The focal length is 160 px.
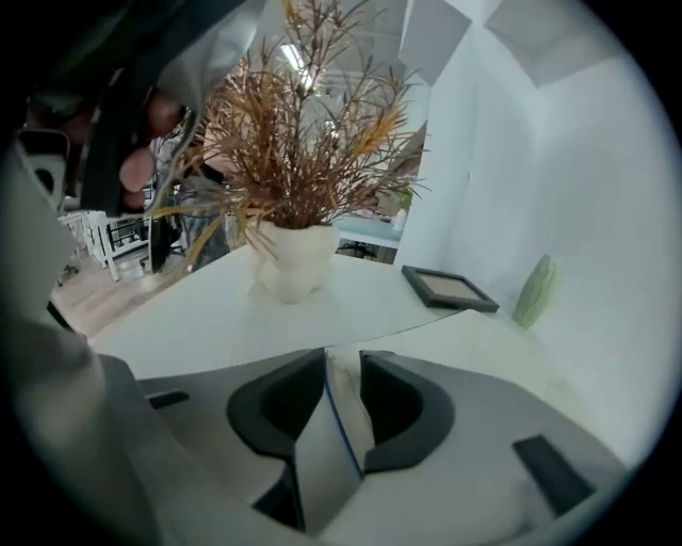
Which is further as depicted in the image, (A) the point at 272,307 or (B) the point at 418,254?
(B) the point at 418,254

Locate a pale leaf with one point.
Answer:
(535, 292)

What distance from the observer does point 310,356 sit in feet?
0.29

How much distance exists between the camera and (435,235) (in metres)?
0.37

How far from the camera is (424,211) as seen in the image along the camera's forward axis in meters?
0.47

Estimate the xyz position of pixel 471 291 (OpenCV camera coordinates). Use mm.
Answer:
(240, 38, 247)

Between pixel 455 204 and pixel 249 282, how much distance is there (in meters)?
0.41

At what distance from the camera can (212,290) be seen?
16.6cm

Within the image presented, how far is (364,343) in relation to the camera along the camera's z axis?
0.14 m

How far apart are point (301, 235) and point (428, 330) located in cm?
17.1

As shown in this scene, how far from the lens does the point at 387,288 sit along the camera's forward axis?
0.783 ft

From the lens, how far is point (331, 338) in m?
0.14

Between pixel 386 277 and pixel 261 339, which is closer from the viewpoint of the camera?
pixel 261 339

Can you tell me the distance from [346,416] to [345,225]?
0.82 m

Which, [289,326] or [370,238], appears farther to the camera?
[370,238]

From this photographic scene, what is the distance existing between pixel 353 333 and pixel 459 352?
0.12m

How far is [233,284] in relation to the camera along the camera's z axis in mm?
186

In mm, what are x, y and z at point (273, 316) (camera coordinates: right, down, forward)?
(-69, 46, 153)
